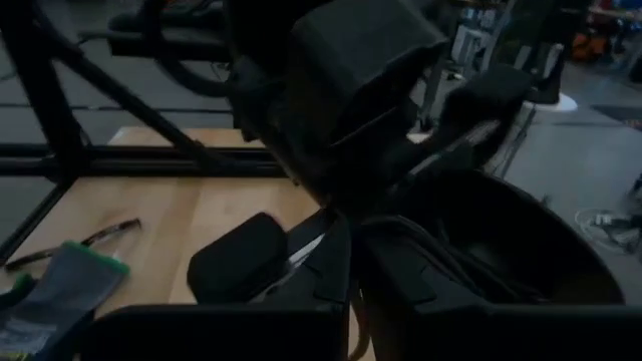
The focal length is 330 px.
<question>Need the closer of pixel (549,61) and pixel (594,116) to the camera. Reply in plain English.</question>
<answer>Closer: pixel (549,61)</answer>
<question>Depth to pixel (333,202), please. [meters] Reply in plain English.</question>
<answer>Close to 0.147 m.</answer>
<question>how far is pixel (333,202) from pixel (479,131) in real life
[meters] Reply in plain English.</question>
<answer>0.083 m or so.</answer>
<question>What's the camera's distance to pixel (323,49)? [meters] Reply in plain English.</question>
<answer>0.107 m.</answer>
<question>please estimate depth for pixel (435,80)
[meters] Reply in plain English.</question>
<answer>2.444 m.</answer>
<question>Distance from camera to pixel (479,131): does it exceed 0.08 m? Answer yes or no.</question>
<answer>Yes.</answer>
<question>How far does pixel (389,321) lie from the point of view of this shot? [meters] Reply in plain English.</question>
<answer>Maybe 0.072 m.</answer>
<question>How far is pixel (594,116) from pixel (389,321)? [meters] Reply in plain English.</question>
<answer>Close to 4.103 m.</answer>
